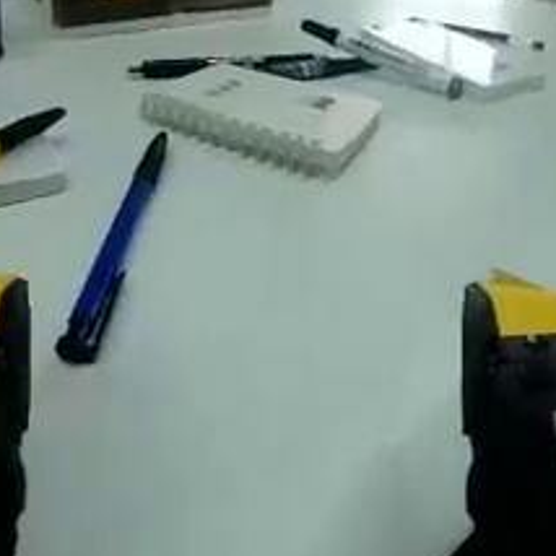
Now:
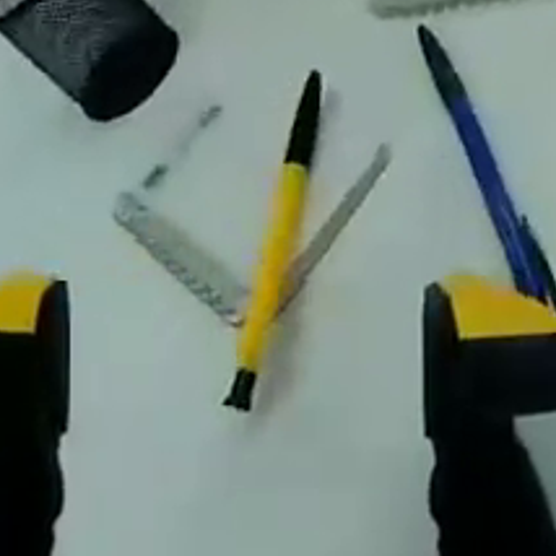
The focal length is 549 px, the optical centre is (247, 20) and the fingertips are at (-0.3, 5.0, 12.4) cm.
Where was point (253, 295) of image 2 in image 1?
out of view
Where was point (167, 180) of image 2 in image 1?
out of view
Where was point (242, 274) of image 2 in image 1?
out of view
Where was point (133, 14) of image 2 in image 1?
out of view
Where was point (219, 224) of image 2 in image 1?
out of view
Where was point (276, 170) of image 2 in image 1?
out of view
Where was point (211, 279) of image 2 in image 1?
out of view
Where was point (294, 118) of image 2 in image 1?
[24, 119]
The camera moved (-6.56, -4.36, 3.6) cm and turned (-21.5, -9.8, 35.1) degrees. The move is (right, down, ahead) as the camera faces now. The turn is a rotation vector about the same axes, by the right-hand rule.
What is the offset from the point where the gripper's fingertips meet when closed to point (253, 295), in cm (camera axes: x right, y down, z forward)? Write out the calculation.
Same point in image 1: out of view, so can't triangulate
Depth by eye ~ 17.1 cm
Right of the camera ~ 0.2 cm
Down from the camera ~ 9.4 cm
Offset = (right, down, depth) - fingertips = (0.2, 9.4, 17.1) - (-0.3, 5.0, 12.4) = (0.5, 4.4, 4.7) cm
If I closed now, would that point be between the fingertips? no
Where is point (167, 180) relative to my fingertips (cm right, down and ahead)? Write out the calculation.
Same point in image 1: out of view, so can't triangulate
Depth by eye ~ 24.9 cm
Right of the camera ~ -3.8 cm
Down from the camera ~ 7.5 cm
Offset = (right, down, depth) - fingertips = (-3.8, 7.5, 24.9) - (-0.3, 5.0, 12.4) = (-3.5, 2.5, 12.5) cm
If I closed now, would that point be between the fingertips? no
